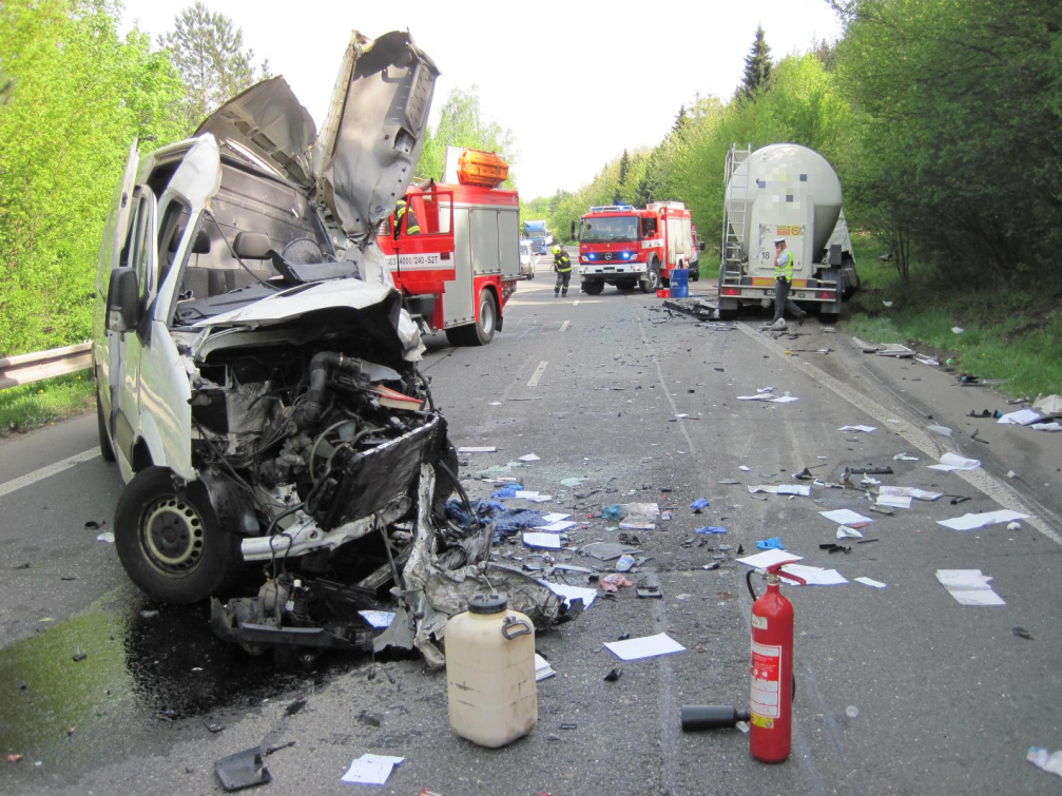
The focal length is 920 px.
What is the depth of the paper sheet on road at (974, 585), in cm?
499.6
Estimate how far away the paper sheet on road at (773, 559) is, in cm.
553.5
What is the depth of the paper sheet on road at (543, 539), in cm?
595.3
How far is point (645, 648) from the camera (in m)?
4.371
